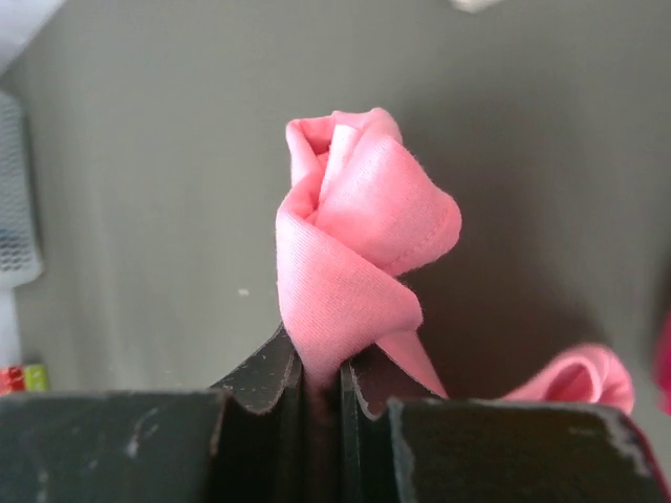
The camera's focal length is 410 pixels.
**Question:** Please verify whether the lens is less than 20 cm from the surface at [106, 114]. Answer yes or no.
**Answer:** No.

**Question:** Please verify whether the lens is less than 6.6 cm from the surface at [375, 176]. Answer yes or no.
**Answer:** No.

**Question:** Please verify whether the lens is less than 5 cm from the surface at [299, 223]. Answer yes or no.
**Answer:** No.

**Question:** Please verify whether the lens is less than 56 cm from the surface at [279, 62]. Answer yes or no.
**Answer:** Yes.

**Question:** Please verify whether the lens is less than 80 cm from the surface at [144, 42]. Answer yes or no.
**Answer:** Yes.

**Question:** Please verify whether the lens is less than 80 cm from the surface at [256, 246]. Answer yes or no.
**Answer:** Yes.

